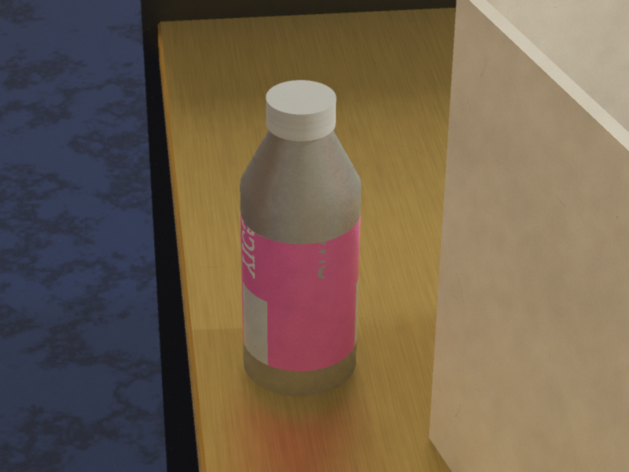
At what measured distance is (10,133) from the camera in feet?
7.258

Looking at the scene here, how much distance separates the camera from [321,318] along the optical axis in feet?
2.391

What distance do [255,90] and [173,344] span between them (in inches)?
11.50

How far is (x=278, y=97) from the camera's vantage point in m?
0.694

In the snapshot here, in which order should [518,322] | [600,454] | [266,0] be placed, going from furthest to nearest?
[266,0] > [518,322] > [600,454]

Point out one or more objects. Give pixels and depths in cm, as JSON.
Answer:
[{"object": "bottle", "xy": [299, 247], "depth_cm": 70.5}]

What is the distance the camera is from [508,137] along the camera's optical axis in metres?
0.590

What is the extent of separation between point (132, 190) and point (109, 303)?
24.5cm

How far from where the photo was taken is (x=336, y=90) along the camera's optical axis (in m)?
0.994

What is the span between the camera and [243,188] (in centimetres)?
71.2

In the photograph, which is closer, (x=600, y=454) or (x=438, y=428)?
(x=600, y=454)

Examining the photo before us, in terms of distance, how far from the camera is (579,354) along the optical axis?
570 millimetres

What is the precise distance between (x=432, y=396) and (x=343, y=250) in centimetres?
7.5

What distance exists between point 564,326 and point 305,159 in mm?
162

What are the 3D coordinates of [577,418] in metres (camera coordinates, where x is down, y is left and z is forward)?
(0.065, -0.094, 0.582)

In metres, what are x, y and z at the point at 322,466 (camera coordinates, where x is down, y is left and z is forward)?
(0.101, -0.004, 0.712)

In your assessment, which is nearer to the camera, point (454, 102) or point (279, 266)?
point (454, 102)

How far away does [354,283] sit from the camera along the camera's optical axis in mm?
736
